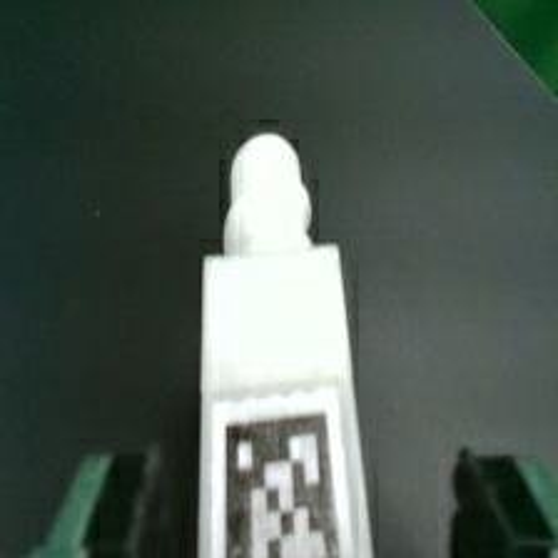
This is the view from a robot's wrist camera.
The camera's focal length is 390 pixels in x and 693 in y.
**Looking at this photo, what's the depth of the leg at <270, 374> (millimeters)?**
82

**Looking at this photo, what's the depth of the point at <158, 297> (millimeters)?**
122

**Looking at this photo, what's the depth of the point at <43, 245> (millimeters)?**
128

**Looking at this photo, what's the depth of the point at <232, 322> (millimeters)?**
86

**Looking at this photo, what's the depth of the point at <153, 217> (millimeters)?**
132

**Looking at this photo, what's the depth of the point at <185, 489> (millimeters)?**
104

